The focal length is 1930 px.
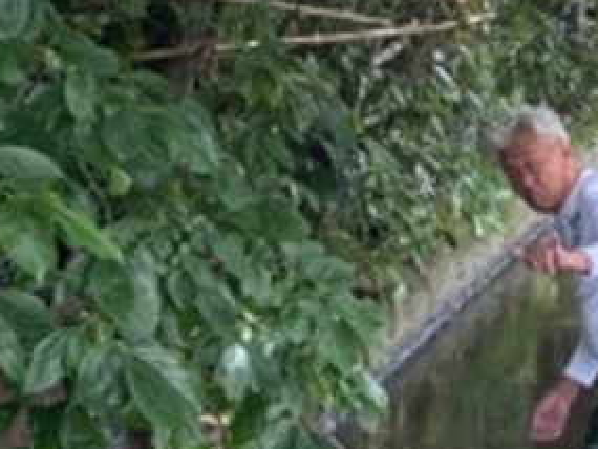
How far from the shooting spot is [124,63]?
15.1 ft

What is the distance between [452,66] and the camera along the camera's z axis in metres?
8.97

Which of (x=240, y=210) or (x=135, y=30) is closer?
(x=240, y=210)

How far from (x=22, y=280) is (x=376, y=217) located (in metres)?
4.95

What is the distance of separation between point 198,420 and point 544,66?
7292mm

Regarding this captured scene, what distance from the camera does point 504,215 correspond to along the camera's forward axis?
38.5ft

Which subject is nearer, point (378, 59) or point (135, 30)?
point (135, 30)

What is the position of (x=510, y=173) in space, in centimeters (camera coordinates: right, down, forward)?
(68, -17, 618)

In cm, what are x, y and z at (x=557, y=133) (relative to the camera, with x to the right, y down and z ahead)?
(81, -29, 607)

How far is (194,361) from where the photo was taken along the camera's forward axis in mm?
3959

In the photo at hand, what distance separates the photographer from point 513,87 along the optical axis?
10078 mm

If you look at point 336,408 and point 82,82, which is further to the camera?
point 336,408

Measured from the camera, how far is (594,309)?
6.25 meters

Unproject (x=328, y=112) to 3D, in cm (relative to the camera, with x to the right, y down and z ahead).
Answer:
(8, -31, 527)

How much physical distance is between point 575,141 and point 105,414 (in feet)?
32.3

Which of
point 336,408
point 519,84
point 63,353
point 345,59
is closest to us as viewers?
point 63,353

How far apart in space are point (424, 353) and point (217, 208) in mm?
6434

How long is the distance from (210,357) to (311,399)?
0.38 metres

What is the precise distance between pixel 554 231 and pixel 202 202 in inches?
96.7

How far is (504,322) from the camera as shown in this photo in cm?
1122

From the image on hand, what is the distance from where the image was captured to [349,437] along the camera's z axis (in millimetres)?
8712

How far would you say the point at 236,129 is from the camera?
478 centimetres

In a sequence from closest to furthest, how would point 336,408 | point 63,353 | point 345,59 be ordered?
point 63,353 → point 336,408 → point 345,59
